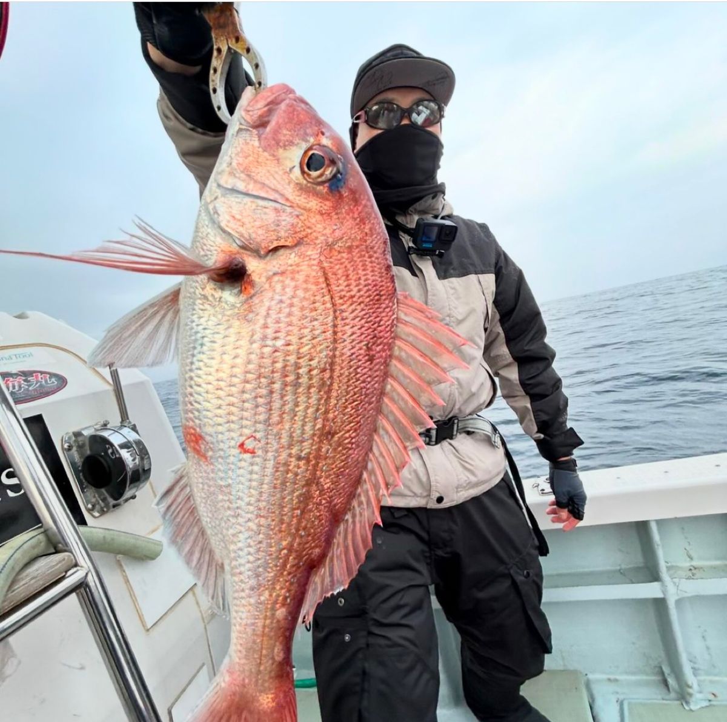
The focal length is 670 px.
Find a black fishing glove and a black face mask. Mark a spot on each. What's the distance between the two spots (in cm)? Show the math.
Black fishing glove: at (567, 487), depth ≈ 117.9 cm
Black face mask: at (402, 165), depth ≈ 108.9 cm
Difference in the image plane ≈ 61.3 cm
Depth difference = 117.9 − 108.9 = 9.0 cm
Total distance = √(difference in the image plane² + depth difference²) = √(61.3² + 9.0²) = 62.0 cm
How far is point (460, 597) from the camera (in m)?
1.020
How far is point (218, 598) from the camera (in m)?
0.727
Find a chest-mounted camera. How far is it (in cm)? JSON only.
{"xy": [432, 237], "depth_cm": 104.7}
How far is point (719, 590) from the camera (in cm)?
119.9
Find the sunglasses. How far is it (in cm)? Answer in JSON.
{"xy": [397, 112], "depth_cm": 109.4}
